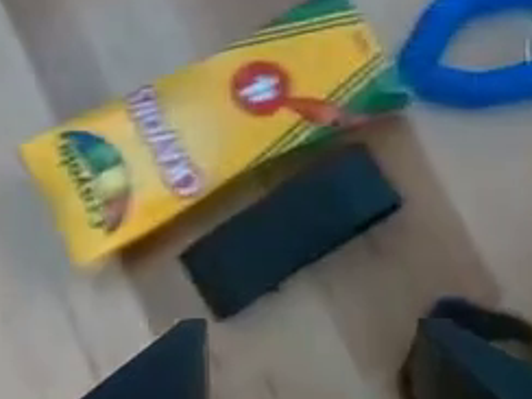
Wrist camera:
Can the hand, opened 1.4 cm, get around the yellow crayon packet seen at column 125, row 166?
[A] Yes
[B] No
B
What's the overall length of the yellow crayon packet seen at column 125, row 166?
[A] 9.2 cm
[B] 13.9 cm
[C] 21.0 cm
A
